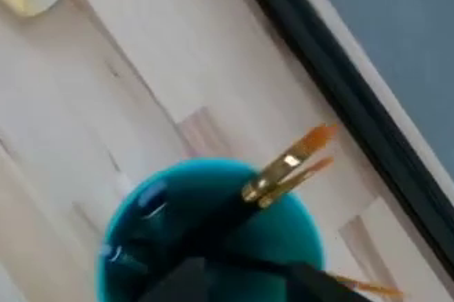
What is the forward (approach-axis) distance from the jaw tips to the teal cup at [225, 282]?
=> Roughly 0.074 metres ahead of the tips.
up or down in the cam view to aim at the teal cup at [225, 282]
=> Camera frame says down.
